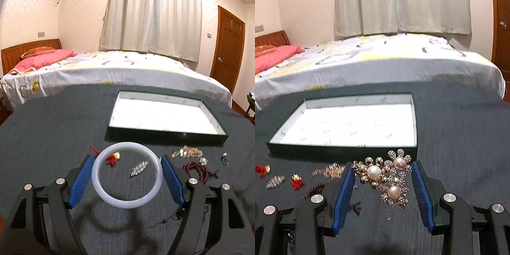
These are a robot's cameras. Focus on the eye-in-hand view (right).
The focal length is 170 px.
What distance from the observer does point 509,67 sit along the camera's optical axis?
176.3 cm

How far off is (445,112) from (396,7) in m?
1.781

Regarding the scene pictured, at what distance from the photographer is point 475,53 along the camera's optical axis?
0.741m

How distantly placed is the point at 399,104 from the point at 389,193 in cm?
36.1

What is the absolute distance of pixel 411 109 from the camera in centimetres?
41.5

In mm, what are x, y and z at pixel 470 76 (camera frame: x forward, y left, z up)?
(599, -364, 209)

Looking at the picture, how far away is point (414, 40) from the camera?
4.085 feet

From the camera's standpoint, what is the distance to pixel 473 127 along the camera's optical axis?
1.115ft

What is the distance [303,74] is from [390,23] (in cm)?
141.8

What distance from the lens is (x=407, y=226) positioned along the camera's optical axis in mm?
190

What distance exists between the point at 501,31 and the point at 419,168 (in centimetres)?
244.6

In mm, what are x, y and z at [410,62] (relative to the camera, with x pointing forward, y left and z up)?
(621, -111, 256)

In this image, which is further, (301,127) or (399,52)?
(399,52)

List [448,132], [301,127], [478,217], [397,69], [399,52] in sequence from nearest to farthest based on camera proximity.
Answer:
1. [478,217]
2. [448,132]
3. [301,127]
4. [397,69]
5. [399,52]

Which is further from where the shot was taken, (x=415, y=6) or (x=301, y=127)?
(x=415, y=6)

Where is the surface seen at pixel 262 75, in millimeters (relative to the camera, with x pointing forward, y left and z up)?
(918, 851, 369)

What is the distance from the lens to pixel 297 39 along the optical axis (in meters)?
1.939

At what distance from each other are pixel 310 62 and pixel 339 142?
0.760 m

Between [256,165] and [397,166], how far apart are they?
1.185 ft

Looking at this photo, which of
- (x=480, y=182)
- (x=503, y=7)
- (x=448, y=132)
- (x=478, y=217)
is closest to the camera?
(x=478, y=217)

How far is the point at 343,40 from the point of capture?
1765 mm

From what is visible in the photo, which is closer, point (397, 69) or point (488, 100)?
point (488, 100)

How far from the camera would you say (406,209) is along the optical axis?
0.696 feet
